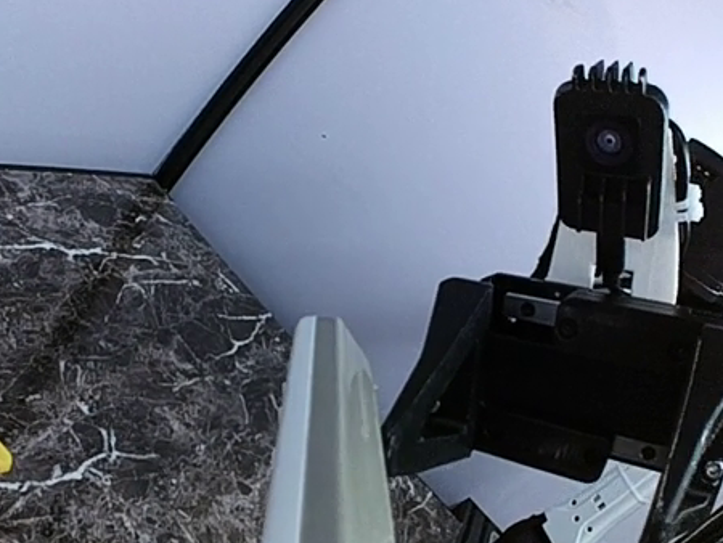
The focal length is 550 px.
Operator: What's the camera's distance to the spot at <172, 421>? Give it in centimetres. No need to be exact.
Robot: 48 centimeters.
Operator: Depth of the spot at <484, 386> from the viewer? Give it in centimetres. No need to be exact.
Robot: 20 centimeters.
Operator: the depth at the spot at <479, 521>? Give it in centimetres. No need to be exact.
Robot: 76 centimeters.
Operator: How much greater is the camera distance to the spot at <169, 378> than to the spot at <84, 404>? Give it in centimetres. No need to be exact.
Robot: 11 centimeters.
